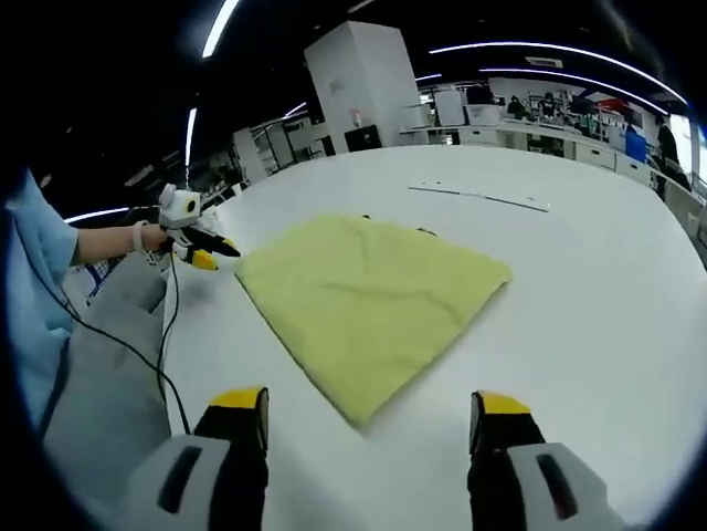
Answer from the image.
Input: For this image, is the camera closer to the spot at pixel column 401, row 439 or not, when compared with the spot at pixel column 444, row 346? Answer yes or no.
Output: Yes
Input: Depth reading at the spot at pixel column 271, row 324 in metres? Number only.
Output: 0.237
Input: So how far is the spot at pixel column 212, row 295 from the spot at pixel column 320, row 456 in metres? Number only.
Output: 0.324
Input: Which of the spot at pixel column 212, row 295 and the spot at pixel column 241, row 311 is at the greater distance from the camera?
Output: spot at pixel column 212, row 295
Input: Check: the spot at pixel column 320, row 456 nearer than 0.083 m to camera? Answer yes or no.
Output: No
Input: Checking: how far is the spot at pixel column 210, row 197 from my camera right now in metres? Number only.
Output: 3.989
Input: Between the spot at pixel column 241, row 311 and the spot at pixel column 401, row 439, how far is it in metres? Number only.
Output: 0.248
